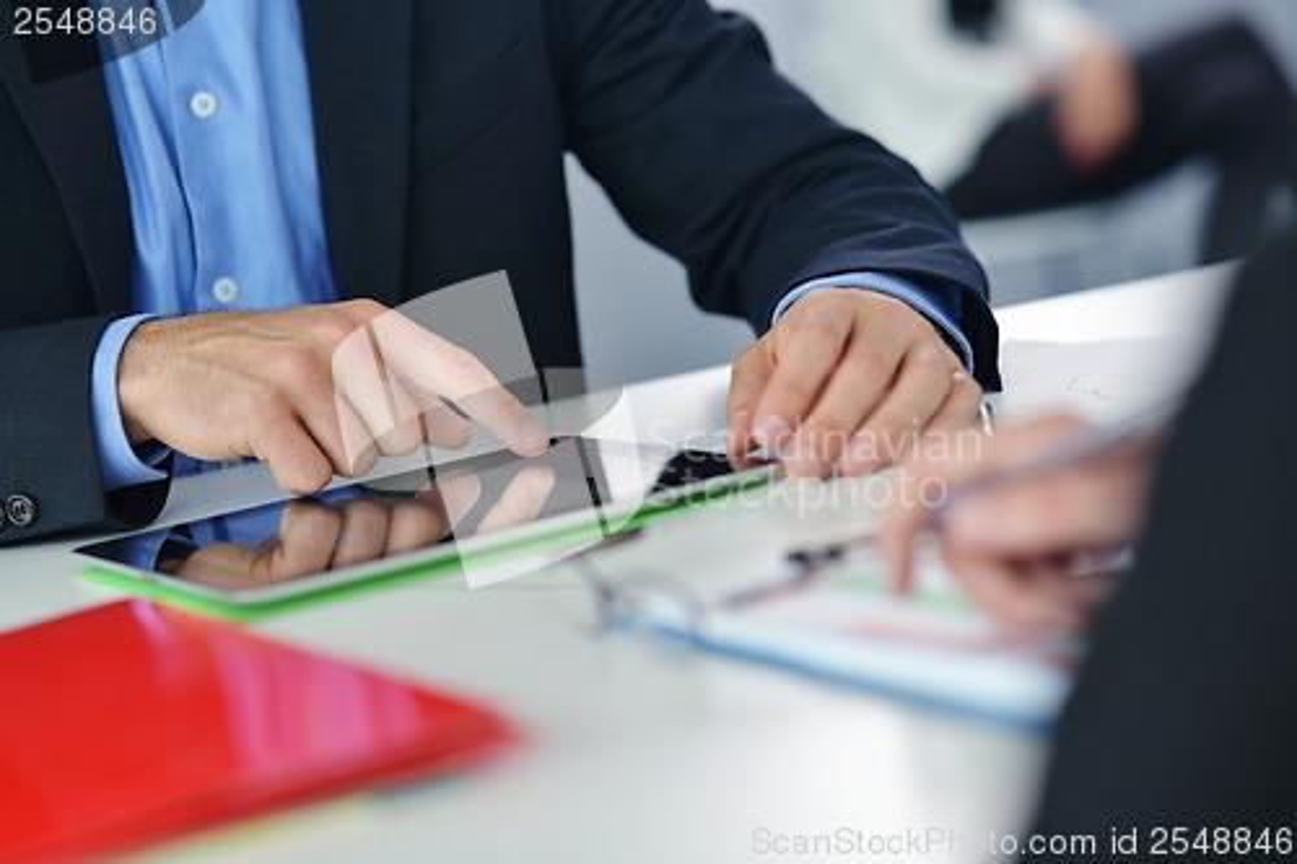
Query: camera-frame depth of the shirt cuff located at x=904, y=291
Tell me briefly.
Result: 40.7 in from the camera.
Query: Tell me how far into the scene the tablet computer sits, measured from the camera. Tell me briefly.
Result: Roughly 33.2 in.
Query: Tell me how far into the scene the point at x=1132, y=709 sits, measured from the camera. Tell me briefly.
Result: That's 21.2 in.
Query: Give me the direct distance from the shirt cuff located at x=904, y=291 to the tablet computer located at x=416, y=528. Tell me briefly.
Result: I'd say 10.8 in.
